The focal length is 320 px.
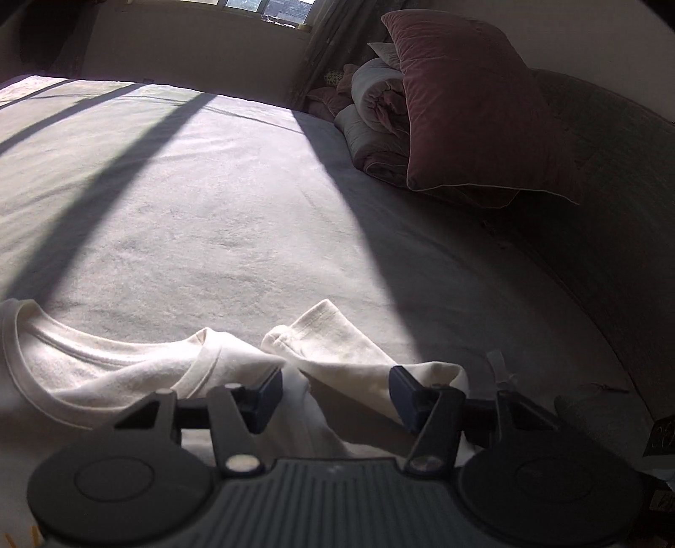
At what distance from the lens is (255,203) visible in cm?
37.8

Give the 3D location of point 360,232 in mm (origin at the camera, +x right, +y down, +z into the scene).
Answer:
(34, -87, 421)

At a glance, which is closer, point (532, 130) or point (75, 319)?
point (75, 319)

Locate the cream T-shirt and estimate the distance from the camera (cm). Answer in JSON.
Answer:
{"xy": [139, 371], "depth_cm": 15.0}

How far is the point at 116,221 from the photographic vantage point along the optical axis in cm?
24.9

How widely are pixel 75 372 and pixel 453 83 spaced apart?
0.729 m

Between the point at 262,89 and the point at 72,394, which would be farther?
the point at 262,89

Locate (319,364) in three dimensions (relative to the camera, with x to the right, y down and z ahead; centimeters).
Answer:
(-1.0, 4.4, 20.2)

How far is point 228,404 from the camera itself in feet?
0.277

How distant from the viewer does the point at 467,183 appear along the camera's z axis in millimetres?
575

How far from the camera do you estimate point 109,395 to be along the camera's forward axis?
0.131 metres

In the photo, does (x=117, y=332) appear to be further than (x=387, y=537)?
Yes

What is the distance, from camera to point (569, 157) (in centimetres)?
50.5

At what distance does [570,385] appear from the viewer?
0.346 metres

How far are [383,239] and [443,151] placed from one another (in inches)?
10.60

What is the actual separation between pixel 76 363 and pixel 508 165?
698mm

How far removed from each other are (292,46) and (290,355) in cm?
223.9

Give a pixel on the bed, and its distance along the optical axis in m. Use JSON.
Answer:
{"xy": [211, 219], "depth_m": 0.316}

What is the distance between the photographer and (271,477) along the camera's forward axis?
5.5 cm
